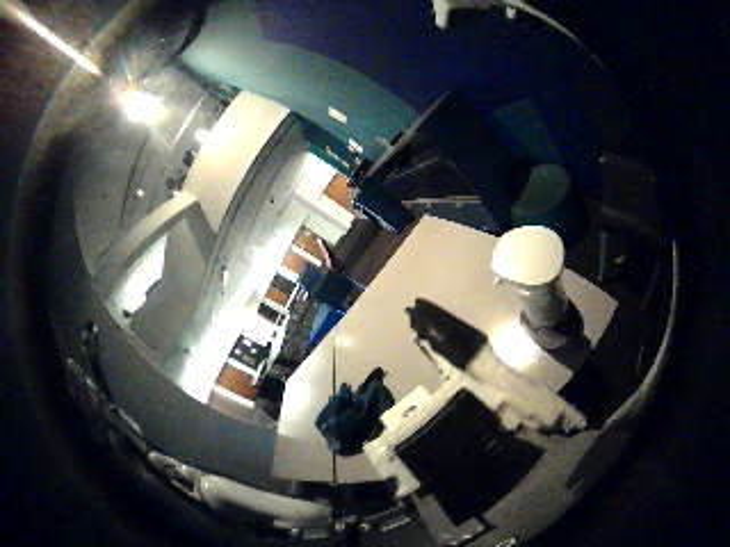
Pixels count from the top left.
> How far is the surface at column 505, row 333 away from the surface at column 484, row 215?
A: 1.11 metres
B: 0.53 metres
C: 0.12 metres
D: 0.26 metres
A: 1.11 metres
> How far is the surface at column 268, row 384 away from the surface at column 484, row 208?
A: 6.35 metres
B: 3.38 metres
B: 3.38 metres
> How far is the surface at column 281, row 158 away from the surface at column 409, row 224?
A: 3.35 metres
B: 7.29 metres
A: 3.35 metres
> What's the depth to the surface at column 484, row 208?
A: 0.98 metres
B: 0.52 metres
A: 0.98 metres
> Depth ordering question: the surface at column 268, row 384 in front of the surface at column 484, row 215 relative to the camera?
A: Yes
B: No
B: No
